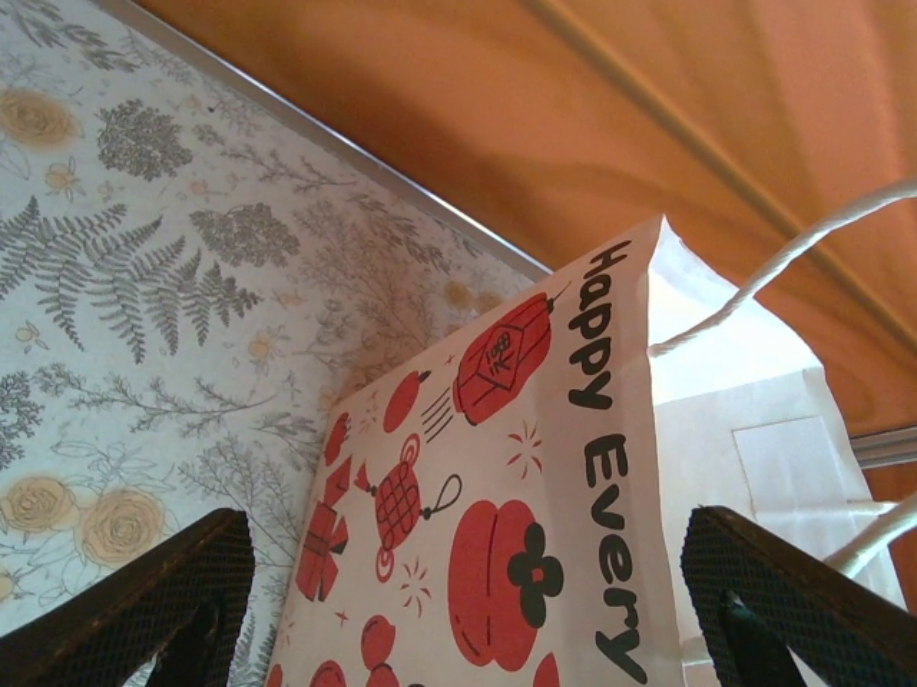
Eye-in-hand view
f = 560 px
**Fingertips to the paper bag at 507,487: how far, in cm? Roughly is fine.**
11 cm

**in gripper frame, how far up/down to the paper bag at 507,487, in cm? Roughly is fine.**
6 cm down

